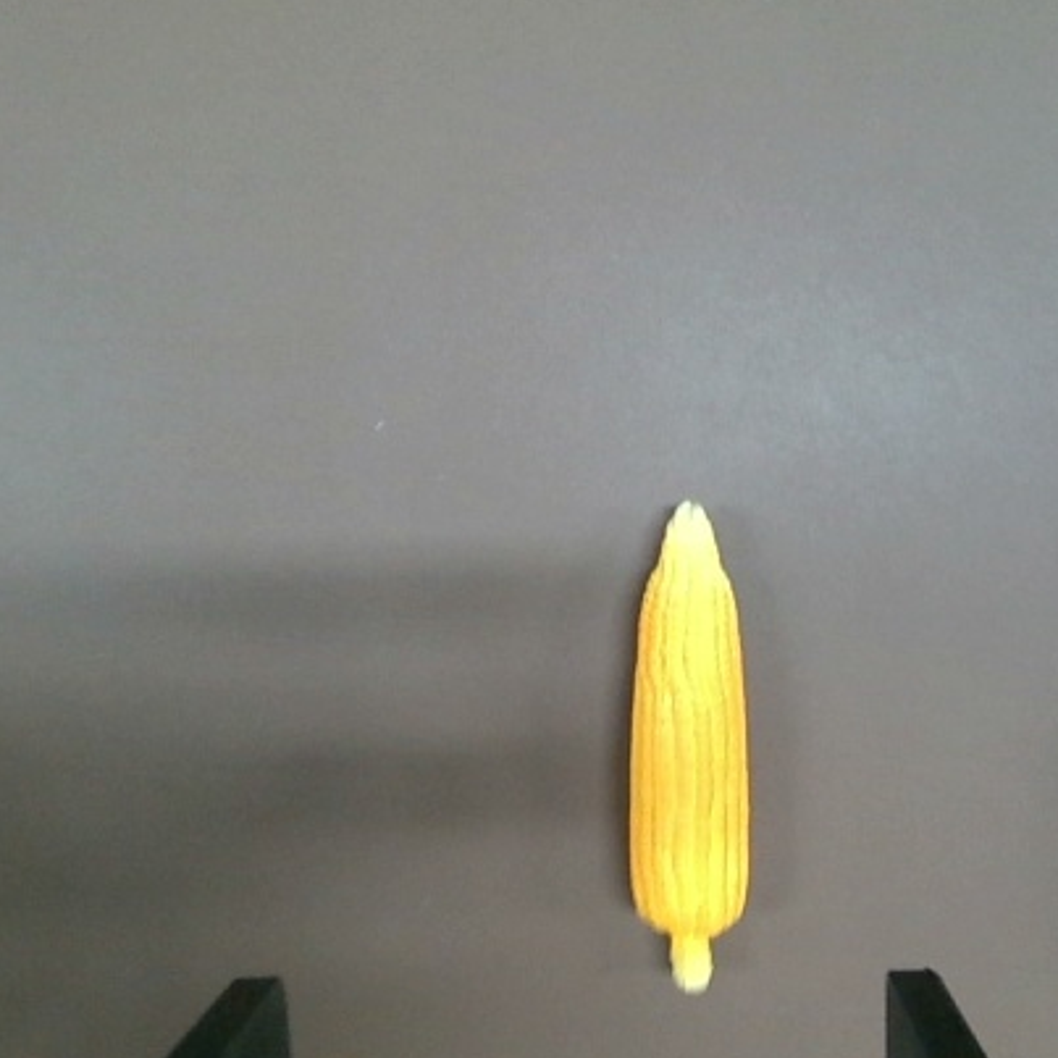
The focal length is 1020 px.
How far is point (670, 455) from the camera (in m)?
0.43
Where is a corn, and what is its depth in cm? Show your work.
Pixel: (689, 775)
Edge pixels: (689, 502), (689, 991)
Size in pixels = 991 - 502 = 489 px
Physical size ≈ 20.8 cm
Depth = focal length · physical size / size in pixels = 1020 · 20.8 / 489 = 43.4 cm
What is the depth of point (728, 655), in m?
0.41
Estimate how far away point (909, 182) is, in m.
0.42
